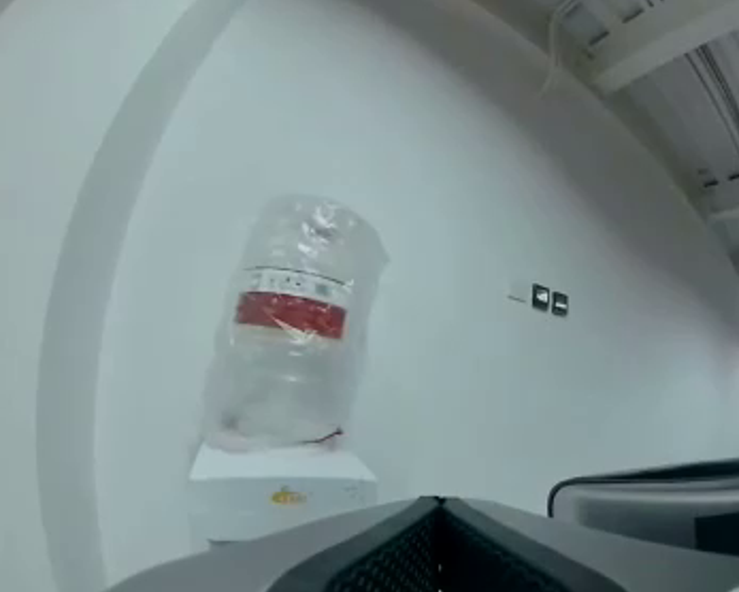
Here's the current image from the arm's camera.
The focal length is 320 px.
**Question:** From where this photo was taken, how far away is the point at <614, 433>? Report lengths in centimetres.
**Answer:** Looks like 113.1 cm.

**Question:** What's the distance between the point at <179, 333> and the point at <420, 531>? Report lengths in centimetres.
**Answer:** About 76.6 cm, straight-line.

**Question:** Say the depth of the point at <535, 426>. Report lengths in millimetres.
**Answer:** Roughly 982 mm.

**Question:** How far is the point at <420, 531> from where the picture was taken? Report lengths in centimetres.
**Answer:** Looks like 8.0 cm.

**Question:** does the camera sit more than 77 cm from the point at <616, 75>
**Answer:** Yes.

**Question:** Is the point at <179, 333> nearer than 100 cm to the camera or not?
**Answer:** Yes.

